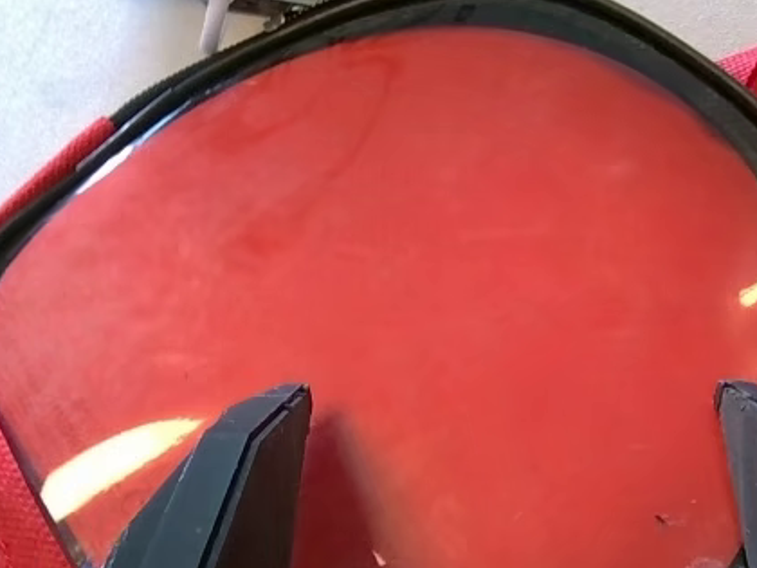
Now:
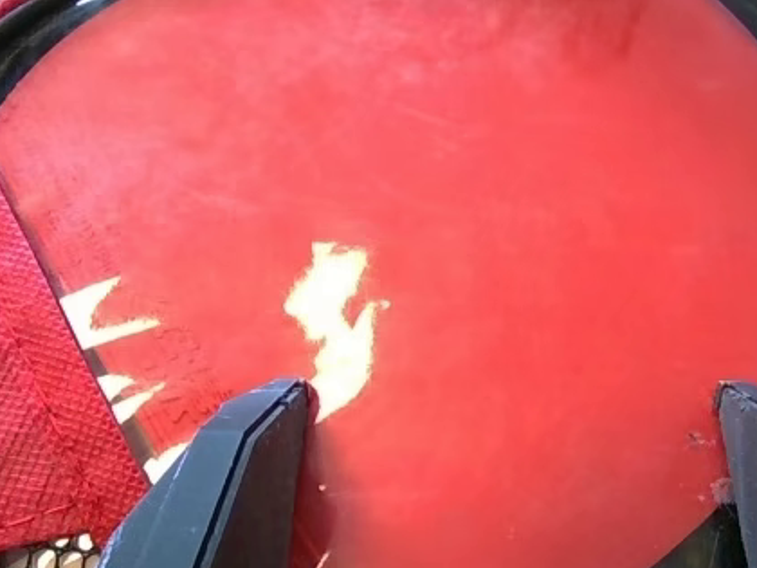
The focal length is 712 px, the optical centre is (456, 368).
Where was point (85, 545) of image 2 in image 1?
out of view
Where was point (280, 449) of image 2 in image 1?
on the gripper
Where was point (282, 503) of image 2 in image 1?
on the gripper
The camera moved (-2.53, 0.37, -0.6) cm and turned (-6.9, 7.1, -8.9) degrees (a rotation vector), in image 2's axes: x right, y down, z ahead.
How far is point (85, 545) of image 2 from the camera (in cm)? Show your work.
Same point in image 1: out of view, so can't triangulate
Depth ≈ 10.7 cm
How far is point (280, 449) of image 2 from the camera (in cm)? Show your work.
Same point in image 1: it moves with the camera, so can't triangulate
Depth ≈ 10.2 cm
